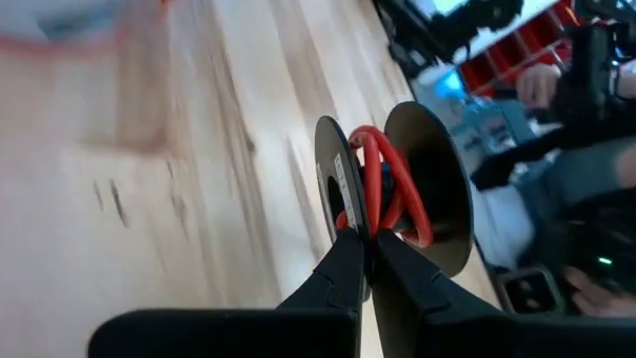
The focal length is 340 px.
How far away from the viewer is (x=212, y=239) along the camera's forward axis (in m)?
0.138

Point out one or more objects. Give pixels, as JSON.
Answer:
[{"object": "red cord", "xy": [375, 187]}]

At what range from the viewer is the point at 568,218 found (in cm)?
64.9

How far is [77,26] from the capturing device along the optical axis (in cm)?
12.1

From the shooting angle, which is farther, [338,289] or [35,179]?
[35,179]

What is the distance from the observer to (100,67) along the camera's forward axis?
0.448 ft

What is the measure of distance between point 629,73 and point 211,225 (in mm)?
665

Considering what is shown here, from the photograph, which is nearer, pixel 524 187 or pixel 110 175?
pixel 110 175

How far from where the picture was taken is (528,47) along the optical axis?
3.070m

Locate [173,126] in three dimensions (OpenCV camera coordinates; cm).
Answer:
(-6.2, -2.2, 14.9)

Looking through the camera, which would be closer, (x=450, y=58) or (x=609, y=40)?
(x=609, y=40)

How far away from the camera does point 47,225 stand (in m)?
0.101

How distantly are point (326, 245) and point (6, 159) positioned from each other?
5.34 inches

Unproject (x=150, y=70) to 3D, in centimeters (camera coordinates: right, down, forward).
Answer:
(-7.4, -4.8, 15.3)

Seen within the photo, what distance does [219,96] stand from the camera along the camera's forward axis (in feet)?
0.584

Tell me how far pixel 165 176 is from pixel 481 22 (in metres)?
0.640

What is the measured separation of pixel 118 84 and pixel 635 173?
76.4 centimetres

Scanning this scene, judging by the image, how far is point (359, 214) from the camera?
0.100 m
